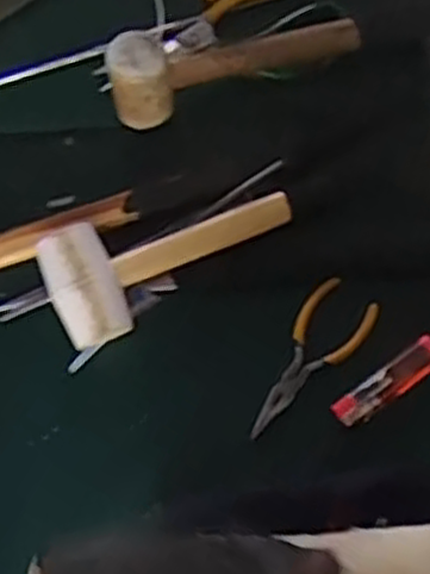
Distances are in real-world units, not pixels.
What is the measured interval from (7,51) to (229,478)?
377 millimetres

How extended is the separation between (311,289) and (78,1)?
0.299 meters

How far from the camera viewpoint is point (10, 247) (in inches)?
23.63

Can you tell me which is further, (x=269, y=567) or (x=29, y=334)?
(x=29, y=334)

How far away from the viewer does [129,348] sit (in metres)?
0.592

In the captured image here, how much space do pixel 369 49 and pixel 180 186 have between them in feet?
0.593

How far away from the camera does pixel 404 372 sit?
574mm

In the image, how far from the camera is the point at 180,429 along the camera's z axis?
1.900 ft

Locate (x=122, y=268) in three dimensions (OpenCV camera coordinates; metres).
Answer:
(-0.064, -0.013, 0.584)

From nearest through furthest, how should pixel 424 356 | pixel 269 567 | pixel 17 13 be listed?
pixel 269 567 → pixel 424 356 → pixel 17 13

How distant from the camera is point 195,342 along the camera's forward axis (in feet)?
1.937

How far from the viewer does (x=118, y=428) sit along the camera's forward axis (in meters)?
0.582

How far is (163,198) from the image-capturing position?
0.622 m

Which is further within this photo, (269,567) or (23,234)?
(23,234)

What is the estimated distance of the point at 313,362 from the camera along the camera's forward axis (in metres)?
0.582

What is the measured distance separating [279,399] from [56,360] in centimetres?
15.8

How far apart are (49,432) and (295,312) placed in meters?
0.190

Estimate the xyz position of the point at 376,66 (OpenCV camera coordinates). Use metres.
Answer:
(0.124, -0.169, 0.647)

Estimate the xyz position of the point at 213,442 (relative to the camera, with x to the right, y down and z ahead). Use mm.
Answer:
(-1, 106, 574)

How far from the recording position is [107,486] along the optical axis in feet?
1.883

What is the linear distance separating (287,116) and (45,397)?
27.0cm

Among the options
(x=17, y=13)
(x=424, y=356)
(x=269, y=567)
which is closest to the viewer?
(x=269, y=567)
